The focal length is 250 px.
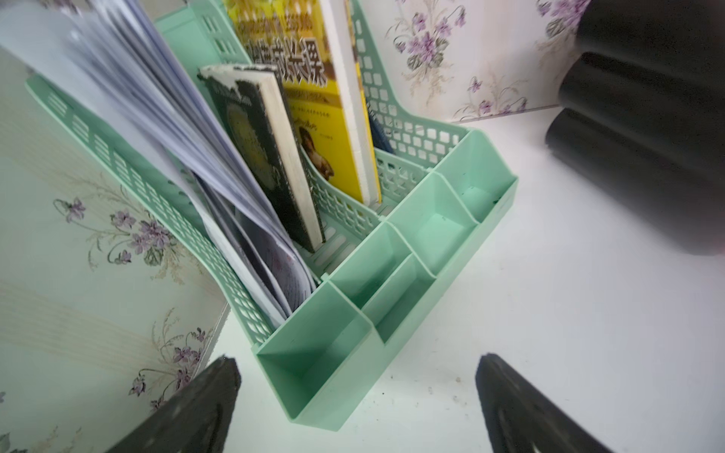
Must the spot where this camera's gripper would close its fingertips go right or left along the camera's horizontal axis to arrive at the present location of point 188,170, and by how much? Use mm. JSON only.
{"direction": "left", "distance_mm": 110}

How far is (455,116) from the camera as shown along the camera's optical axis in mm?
499

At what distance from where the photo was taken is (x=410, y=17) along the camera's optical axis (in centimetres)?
39.2

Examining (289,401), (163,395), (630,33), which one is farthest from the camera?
(163,395)

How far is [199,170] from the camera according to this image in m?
0.145

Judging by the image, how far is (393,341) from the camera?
0.236 m

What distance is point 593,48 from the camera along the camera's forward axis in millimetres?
257

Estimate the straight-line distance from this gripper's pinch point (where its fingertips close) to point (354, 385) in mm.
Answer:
143

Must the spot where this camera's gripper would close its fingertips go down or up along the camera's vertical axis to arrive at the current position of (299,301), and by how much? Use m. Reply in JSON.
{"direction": "down", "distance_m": 0.020}

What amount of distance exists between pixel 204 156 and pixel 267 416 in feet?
0.812

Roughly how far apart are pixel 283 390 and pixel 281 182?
0.667 ft

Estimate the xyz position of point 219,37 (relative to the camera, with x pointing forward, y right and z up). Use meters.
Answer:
(0.283, -0.155, 0.194)

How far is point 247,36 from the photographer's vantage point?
310 millimetres

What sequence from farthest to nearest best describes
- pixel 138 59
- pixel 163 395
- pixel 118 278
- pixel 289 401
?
pixel 163 395
pixel 118 278
pixel 289 401
pixel 138 59

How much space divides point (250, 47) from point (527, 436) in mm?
405

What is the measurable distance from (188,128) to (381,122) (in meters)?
0.325

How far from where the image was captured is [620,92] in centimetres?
25.1

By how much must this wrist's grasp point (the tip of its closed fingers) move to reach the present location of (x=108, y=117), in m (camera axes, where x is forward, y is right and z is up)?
(0.017, -0.111, 0.095)

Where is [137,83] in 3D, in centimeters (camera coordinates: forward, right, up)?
(12.1, -10.5, 6.2)

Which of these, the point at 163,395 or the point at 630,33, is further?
the point at 163,395

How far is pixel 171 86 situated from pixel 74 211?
0.775ft

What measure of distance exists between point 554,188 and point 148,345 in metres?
0.544

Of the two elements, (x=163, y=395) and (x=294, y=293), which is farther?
(x=163, y=395)

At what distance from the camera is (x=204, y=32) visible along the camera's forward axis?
29.7 centimetres

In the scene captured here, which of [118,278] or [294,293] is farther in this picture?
[118,278]

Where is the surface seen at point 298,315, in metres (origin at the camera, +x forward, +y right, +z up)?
(0.223, -0.052, -0.076)

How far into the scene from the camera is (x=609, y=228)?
0.916 ft
